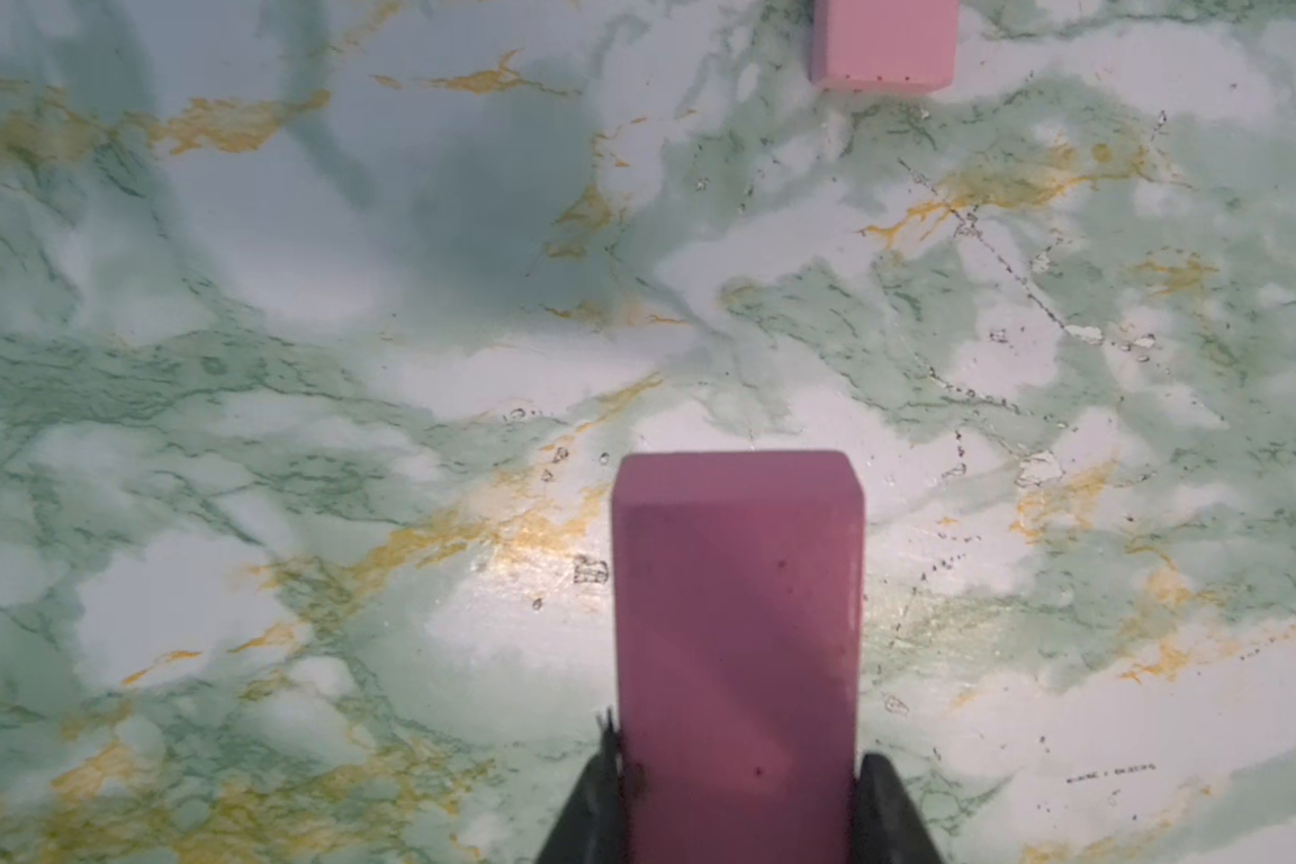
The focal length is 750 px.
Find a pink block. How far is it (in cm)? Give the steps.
Location: (738, 531)
Opposite edges: (621, 713), (855, 708)
Size in the image = √((855 − 621)² + (713 − 708)²) = 234 px
True size ≈ 2.6 cm
Depth = focal length × true size / size in the image = 750 × 2.6 / 234 = 8.3 cm
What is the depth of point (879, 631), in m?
0.208
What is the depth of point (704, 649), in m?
0.083
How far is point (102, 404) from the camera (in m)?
0.172
